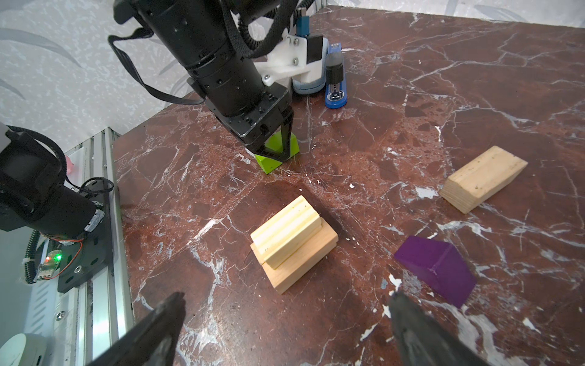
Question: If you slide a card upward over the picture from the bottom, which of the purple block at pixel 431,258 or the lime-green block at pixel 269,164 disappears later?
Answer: the lime-green block

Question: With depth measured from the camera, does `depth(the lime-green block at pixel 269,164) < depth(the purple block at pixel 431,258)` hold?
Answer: no

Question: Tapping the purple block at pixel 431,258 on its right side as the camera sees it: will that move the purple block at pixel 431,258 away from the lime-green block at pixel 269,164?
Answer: no

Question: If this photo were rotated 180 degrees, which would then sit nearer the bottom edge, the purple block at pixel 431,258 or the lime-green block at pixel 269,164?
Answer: the lime-green block

